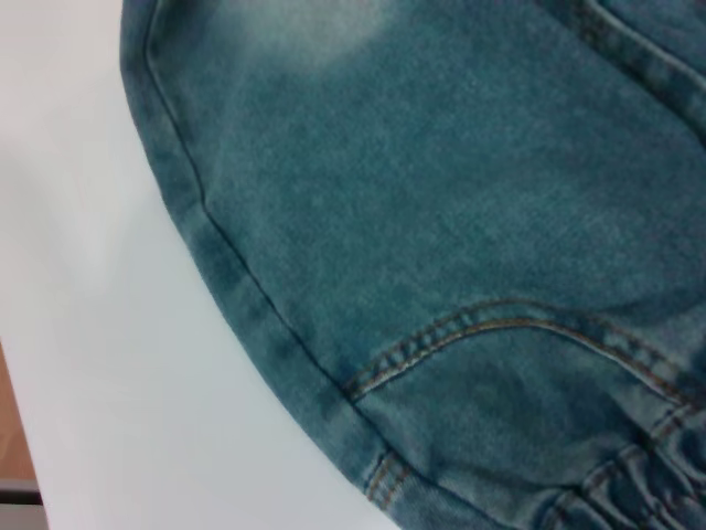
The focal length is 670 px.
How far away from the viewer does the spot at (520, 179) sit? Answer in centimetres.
Estimated at 23.7 centimetres.

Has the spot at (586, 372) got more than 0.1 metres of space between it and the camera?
Yes

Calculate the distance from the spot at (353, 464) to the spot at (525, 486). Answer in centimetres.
It's about 5.8 centimetres.

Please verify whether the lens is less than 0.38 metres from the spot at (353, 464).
Yes

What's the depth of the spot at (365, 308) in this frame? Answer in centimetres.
24.9 centimetres.

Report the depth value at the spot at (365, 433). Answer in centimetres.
The depth is 23.5 centimetres.

